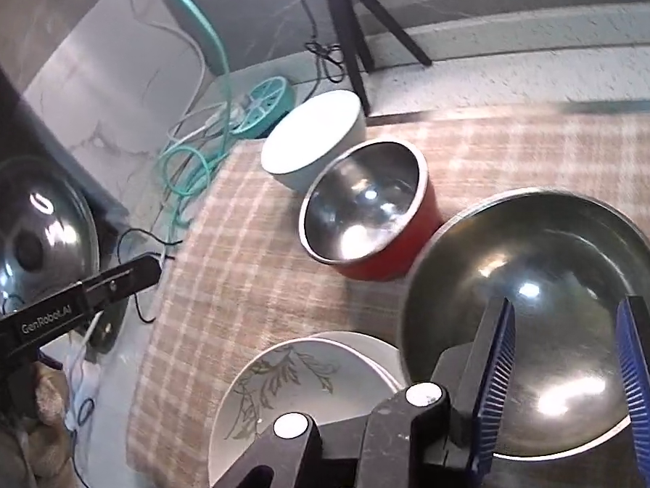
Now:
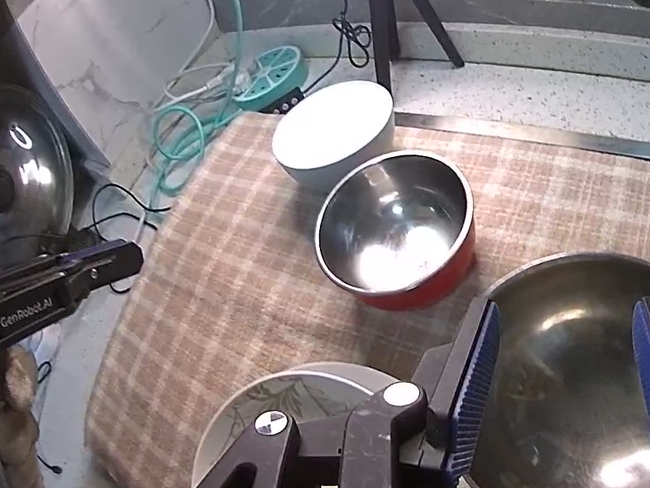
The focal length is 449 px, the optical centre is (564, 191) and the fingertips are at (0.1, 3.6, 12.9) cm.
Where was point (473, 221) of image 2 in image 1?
[433, 189]
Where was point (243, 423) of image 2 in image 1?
[250, 399]
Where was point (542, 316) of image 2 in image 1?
[492, 260]
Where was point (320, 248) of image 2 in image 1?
[305, 235]
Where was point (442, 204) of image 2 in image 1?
[404, 180]
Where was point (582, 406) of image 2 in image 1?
[539, 336]
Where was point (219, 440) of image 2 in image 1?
[230, 418]
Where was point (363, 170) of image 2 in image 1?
[336, 164]
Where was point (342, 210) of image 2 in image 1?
[322, 201]
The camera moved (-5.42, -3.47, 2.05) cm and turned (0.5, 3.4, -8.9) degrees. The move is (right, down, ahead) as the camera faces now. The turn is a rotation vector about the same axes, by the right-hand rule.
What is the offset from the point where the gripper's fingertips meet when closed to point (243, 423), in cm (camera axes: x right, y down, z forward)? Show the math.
In image 1: (250, 399)
Lens distortion: too large to triangulate
Estimated depth ~ 19.9 cm
Right of the camera ~ -20.2 cm
Down from the camera ~ 14.6 cm
Offset = (right, down, depth) - fingertips = (-20.2, 14.6, 19.9) - (0.1, 3.6, 12.9) = (-20.3, 11.0, 7.0) cm
Between the fingers? no
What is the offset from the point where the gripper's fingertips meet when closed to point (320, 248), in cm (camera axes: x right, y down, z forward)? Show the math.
In image 1: (305, 235)
Lens distortion: too large to triangulate
Estimated depth ~ 26.3 cm
Right of the camera ~ -16.2 cm
Down from the camera ~ 3.8 cm
Offset = (right, down, depth) - fingertips = (-16.2, 3.8, 26.3) - (0.1, 3.6, 12.9) = (-16.3, 0.2, 13.4) cm
Between the fingers? no
